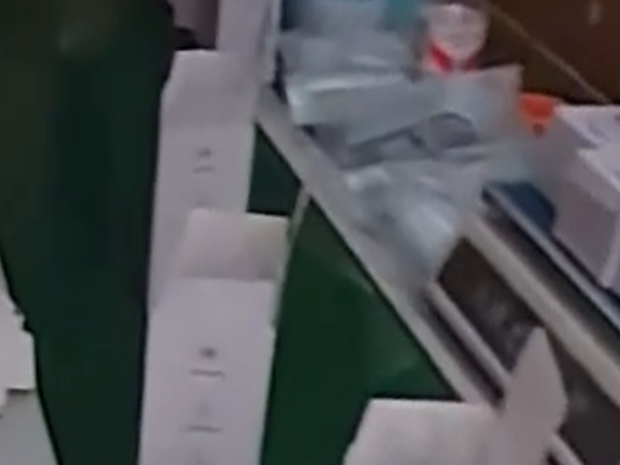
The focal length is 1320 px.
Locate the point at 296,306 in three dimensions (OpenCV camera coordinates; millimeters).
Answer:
(-13, 66, 1189)

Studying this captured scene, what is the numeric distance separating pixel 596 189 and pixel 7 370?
424 millimetres

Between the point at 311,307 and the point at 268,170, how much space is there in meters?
0.154

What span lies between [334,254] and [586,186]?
30.5 centimetres

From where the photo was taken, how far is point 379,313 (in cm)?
117.5

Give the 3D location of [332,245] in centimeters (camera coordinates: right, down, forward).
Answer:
(1.9, 1.1, 118.2)

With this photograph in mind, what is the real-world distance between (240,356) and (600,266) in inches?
11.43

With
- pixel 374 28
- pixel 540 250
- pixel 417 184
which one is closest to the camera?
pixel 540 250

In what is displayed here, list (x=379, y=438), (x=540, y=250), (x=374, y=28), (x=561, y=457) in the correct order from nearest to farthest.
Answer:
1. (x=379, y=438)
2. (x=561, y=457)
3. (x=540, y=250)
4. (x=374, y=28)

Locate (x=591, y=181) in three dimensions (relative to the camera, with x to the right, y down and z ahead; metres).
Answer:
(0.192, -0.036, 0.932)

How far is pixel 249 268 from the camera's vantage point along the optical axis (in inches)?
29.74

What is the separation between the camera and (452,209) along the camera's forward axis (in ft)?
3.775

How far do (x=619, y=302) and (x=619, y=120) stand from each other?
16.9cm

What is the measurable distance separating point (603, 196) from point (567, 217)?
1.41 inches

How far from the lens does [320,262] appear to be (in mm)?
1180

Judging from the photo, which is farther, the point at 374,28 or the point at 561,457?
the point at 374,28

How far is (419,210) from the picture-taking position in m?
1.160

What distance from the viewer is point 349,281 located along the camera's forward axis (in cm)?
118.1

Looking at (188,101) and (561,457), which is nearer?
(561,457)

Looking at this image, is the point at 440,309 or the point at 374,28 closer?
the point at 440,309

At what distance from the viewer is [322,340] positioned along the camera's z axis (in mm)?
1179

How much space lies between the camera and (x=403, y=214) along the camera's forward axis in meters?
1.172

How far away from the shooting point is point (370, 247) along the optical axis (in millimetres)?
1183
